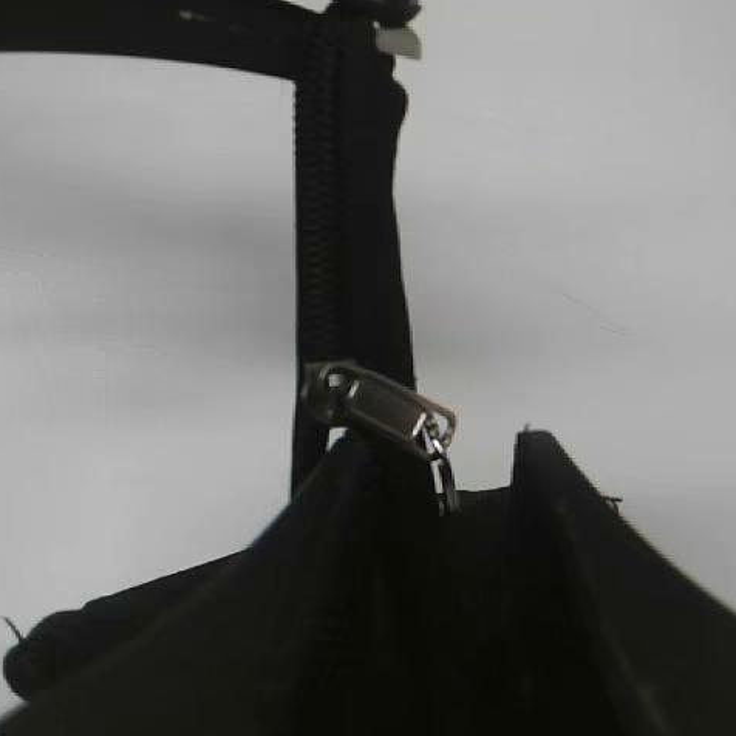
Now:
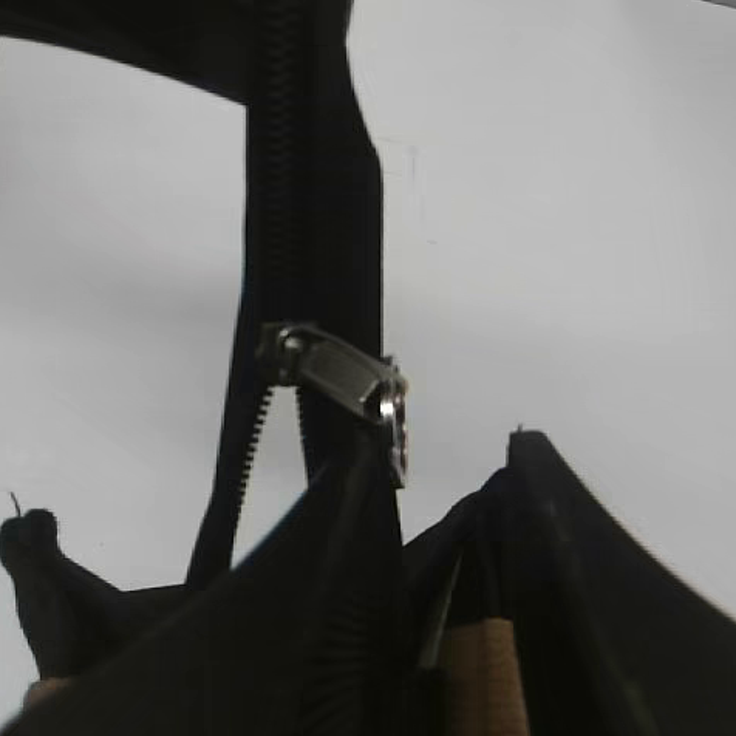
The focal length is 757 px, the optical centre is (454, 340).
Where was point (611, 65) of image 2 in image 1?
out of view
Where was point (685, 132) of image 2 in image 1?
out of view
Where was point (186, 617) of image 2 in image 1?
on the gripper
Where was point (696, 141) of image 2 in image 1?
out of view
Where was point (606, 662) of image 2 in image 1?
on the gripper
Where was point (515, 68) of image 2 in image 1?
out of view
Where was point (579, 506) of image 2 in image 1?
on the gripper
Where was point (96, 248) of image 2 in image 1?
[20, 118]
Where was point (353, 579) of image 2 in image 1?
on the gripper
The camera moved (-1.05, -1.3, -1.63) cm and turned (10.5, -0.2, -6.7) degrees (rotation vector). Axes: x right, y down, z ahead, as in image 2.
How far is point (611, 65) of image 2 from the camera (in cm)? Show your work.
Match in image 1: out of view, so can't triangulate
Depth by eye ≈ 56.8 cm
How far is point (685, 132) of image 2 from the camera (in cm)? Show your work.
Match in image 1: out of view, so can't triangulate
Depth by eye ≈ 54.8 cm
